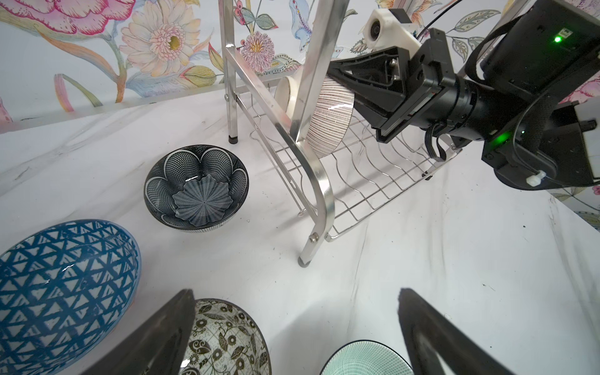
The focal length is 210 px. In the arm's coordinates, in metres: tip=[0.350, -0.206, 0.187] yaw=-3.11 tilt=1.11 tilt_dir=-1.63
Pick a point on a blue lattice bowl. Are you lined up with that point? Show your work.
Blue lattice bowl: at (69, 272)
Spot straight below the gripper: (266, 332)
Offset right in the image ≈ -0.207 m
Offset up in the image ≈ 0.047 m
Image right, in the arm's axes = (cos(yaw), sin(yaw)) = (cos(-3.11), sin(-3.11)) = (-1.000, -0.032)
Image up, in the arm's axes = (-sin(yaw), cos(yaw)) = (0.032, -1.000)
Move = offset right × image right + offset up × image up = -0.207 × (-1.000, -0.032) + 0.047 × (0.032, -1.000) = (0.209, -0.040) m
Goal = tip + move = (0.350, -0.206) + (0.209, -0.040) = (0.559, -0.246) m
Distance to move = √(0.209² + (-0.040)²) = 0.213 m
Lined up (within 0.02 m)? 0.213 ≥ 0.02, so no
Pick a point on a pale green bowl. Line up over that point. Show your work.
Pale green bowl: at (363, 357)
Spot straight below the gripper: (266, 332)
Offset right in the image ≈ 0.094 m
Offset up in the image ≈ -0.022 m
Image right, in the arm's axes = (cos(yaw), sin(yaw)) = (cos(-3.11), sin(-3.11)) = (-1.000, -0.032)
Image up, in the arm's axes = (-sin(yaw), cos(yaw)) = (0.032, -1.000)
Move = offset right × image right + offset up × image up = 0.094 × (-1.000, -0.032) + (-0.022) × (0.032, -1.000) = (-0.095, 0.019) m
Goal = tip + move = (0.350, -0.206) + (-0.095, 0.019) = (0.255, -0.187) m
Distance to move = √((-0.095)² + 0.019²) = 0.097 m
Lined up to begin with (within 0.02 m)? 0.097 ≥ 0.02, so no
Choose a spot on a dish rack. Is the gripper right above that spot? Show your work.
Dish rack: at (340, 186)
Spot straight below the gripper: (266, 332)
Offset right in the image ≈ 0.113 m
Offset up in the image ≈ 0.198 m
Image right, in the arm's axes = (cos(yaw), sin(yaw)) = (cos(-3.11), sin(-3.11)) = (-1.000, -0.032)
Image up, in the arm's axes = (-sin(yaw), cos(yaw)) = (0.032, -1.000)
Move = offset right × image right + offset up × image up = 0.113 × (-1.000, -0.032) + 0.198 × (0.032, -1.000) = (-0.107, -0.202) m
Goal = tip + move = (0.350, -0.206) + (-0.107, -0.202) = (0.243, -0.408) m
Distance to move = √((-0.107)² + (-0.202)²) = 0.229 m
Lined up (within 0.02 m)? 0.229 ≥ 0.02, so no
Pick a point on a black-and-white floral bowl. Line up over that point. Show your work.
Black-and-white floral bowl: at (197, 181)
Spot straight below the gripper: (266, 332)
Offset right in the image ≈ -0.112 m
Offset up in the image ≈ 0.164 m
Image right, in the arm's axes = (cos(yaw), sin(yaw)) = (cos(-3.11), sin(-3.11)) = (-1.000, -0.032)
Image up, in the arm's axes = (-sin(yaw), cos(yaw)) = (0.032, -1.000)
Move = offset right × image right + offset up × image up = -0.112 × (-1.000, -0.032) + 0.164 × (0.032, -1.000) = (0.117, -0.160) m
Goal = tip + move = (0.350, -0.206) + (0.117, -0.160) = (0.467, -0.366) m
Distance to move = √(0.117² + (-0.160)²) = 0.198 m
Lined up to begin with (within 0.02 m)? 0.198 ≥ 0.02, so no
